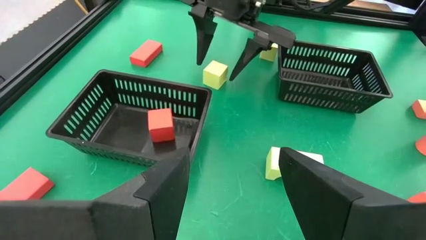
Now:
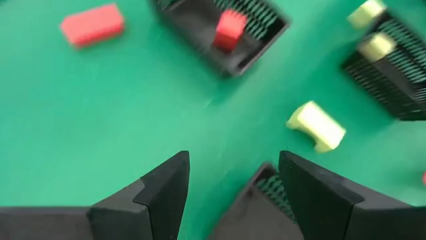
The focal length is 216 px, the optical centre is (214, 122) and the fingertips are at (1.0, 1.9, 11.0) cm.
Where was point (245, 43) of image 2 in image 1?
[184, 125]
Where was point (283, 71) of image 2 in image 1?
[232, 129]
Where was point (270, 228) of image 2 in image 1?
out of view
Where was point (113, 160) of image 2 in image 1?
out of view
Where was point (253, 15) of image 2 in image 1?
[178, 99]
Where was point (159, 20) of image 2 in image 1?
[88, 154]
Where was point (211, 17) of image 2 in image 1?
[140, 121]
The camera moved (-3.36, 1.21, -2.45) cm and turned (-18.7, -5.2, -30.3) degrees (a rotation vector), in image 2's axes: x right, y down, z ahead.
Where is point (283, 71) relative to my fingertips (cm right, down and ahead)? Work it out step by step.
In image 1: (232, 129)
Lens distortion: small
Corrected for the turn = (232, 129) rotated by (18.7, 5.2, 30.3) degrees = (265, 74)
Disparity in x = 265 − 283 = -18 px
Pixels from centre = 265 − 214 = 51 px
Depth = (focal length × move right − pixels from centre × move ahead) ÷ disparity = (216 × (-3.36) − 51 × (-2.45)) ÷ (-18) = (-725.76 − (-124.95)) ÷ (-18) = -600.81 ÷ (-18) = 33.4 cm
Right of the camera = (x − centre x) × depth ÷ focal length = (283 − 214) × 33.4 ÷ 216 = 10.7 cm
Down from the camera = (y − centre y) × depth ÷ focal length = (71 − 122) × 33.4 ÷ 216 = -7.9 cm
From the fingertips = (right, down, depth) − fingertips = (10.7, -7.9, 33.4) − (1.0, 1.9, 11.0) = (9.7, -9.8, 22.4) cm
Between the fingers? no
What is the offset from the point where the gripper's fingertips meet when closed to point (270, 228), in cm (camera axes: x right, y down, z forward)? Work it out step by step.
In image 1: out of view, so can't triangulate
Estimated depth ≈ 26.1 cm
Right of the camera = (x − centre x) × depth ÷ focal length = (270 − 214) × 26.1 ÷ 216 = 6.8 cm
Down from the camera = (y − centre y) × depth ÷ focal length = (228 − 122) × 26.1 ÷ 216 = 12.8 cm
From the fingertips = (right, down, depth) − fingertips = (6.8, 12.8, 26.1) − (1.0, 1.9, 11.0) = (5.8, 10.9, 15.1) cm
Between the fingers? no
